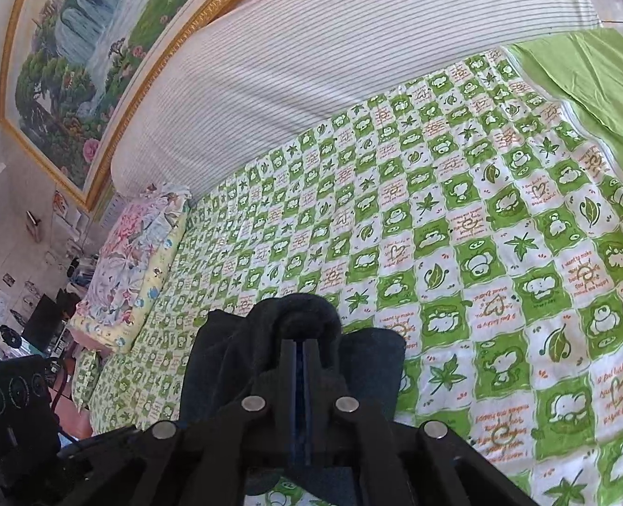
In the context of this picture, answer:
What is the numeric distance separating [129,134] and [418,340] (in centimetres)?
91.0

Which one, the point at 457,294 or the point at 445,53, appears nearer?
the point at 457,294

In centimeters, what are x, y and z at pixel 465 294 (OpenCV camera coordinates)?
(12.0, 3.1, 19.9)

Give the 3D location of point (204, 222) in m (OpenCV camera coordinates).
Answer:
(-0.292, -0.086, 0.745)

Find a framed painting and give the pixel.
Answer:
(80,50)

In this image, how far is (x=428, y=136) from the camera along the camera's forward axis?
1.147 ft

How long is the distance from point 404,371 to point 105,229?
78.09 inches

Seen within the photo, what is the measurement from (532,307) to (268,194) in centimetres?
51.8

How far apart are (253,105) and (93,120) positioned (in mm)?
907

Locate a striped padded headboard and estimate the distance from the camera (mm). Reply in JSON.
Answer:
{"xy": [346, 73], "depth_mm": 467}

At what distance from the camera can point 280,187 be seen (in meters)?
0.57

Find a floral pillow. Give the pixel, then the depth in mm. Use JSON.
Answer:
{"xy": [136, 265], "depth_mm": 647}

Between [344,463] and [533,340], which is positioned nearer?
[344,463]

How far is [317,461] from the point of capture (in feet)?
0.20

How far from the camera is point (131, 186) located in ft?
2.67

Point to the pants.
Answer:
(224,358)

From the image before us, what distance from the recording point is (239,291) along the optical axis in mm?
443

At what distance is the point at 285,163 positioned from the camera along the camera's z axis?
573 mm

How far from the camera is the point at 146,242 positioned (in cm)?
67.2

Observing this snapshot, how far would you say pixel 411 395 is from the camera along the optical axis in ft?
0.56

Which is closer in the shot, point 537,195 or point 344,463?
point 344,463
